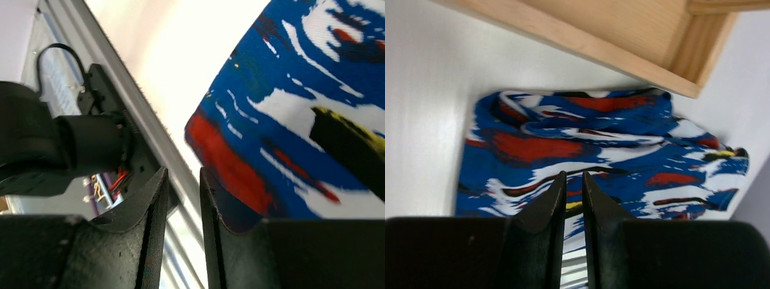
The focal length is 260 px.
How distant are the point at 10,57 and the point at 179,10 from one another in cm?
40.6

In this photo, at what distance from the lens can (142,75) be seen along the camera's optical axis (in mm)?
257

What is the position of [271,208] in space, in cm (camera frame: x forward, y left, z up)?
(14.5, -4.4, -3.6)

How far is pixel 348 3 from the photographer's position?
11.3 cm

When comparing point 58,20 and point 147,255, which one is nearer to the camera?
point 147,255

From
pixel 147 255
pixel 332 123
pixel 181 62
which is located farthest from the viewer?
pixel 181 62

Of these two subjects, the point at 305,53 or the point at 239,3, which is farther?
the point at 239,3

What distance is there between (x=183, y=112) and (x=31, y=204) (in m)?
0.469

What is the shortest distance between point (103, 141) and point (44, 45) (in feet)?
0.929

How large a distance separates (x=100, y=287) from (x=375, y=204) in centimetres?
12.1

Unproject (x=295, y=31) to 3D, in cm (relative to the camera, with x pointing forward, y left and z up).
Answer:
(13.1, -5.2, 5.7)

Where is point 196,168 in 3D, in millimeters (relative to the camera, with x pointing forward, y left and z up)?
(220, -4, -21)

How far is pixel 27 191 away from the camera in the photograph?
0.648 ft

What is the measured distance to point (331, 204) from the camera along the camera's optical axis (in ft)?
0.417

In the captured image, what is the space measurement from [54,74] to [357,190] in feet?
1.390

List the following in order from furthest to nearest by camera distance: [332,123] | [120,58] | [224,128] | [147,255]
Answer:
1. [120,58]
2. [224,128]
3. [332,123]
4. [147,255]

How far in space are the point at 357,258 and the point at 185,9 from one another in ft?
0.727

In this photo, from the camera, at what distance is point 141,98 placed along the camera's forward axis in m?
0.268

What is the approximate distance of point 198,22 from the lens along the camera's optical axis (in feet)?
0.669

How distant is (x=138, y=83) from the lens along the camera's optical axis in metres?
0.263

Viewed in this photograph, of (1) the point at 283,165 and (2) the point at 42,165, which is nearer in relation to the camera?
(1) the point at 283,165

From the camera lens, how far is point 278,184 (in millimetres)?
142

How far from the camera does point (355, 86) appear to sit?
4.53 inches
